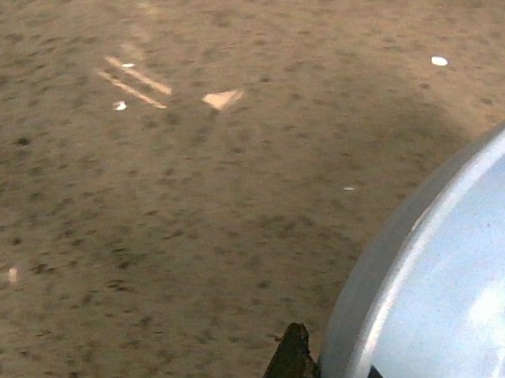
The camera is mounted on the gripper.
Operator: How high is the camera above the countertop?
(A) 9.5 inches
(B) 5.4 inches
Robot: B
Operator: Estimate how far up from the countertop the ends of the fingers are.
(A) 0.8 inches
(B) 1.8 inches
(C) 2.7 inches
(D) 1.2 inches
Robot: B
